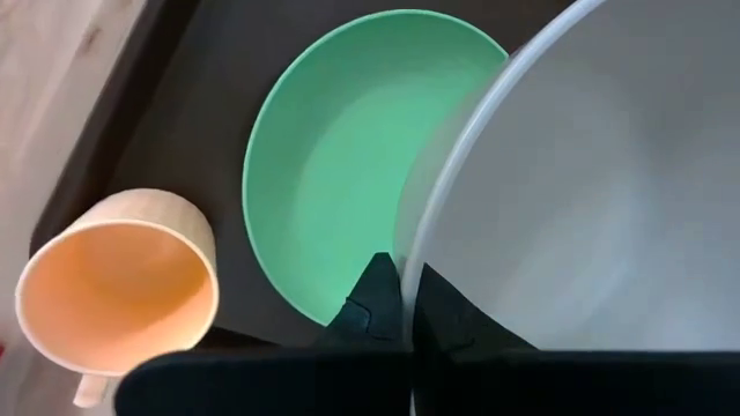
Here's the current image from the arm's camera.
what's the gap in depth from the point at (370, 274) to the point at (138, 36)
Answer in inches.
=> 4.9 in
what's the gap in depth from the point at (213, 37) to the point at (295, 332)
Answer in inches.
=> 3.3 in
what's the gap in depth from the point at (630, 66) to the point at (271, 30)
Answer in inches.
=> 5.0 in
What depth would a depth sensor at the camera report for the point at (155, 169) in inches?
=> 10.0 in
For the log: distance between the point at (370, 274) and the point at (271, 30) in inches?
=> 9.0 in
